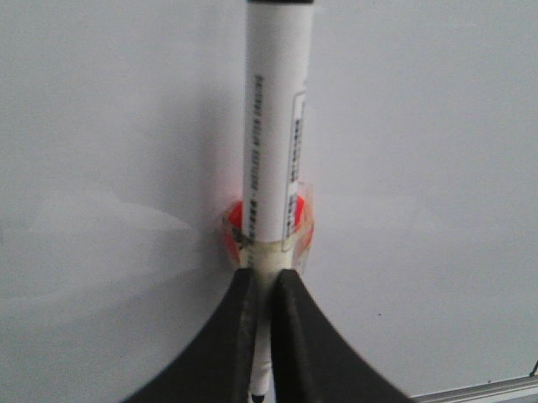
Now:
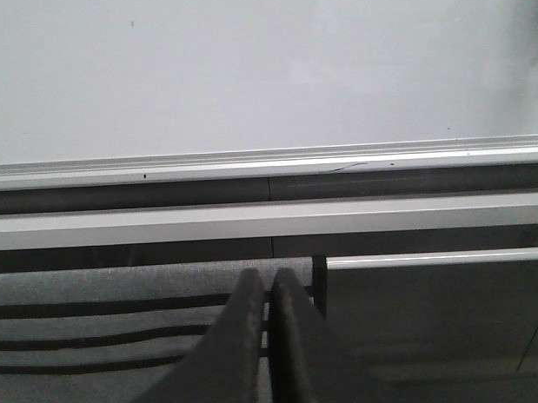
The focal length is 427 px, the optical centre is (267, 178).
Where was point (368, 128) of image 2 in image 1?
out of view
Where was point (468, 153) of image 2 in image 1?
out of view
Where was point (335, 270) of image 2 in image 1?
out of view
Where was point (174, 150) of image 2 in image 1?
out of view
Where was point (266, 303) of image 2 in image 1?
on the gripper
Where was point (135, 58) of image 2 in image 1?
out of view
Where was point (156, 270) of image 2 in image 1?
out of view
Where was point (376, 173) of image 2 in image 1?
out of view
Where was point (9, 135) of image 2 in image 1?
out of view
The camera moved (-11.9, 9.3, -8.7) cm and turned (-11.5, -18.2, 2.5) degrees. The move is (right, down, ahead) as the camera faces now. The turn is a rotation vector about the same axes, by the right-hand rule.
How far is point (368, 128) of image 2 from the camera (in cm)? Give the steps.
Same point in image 1: out of view, so can't triangulate
Depth by eye ≈ 28.0 cm
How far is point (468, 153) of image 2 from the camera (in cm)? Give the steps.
Same point in image 1: out of view, so can't triangulate
Depth by eye ≈ 28.9 cm
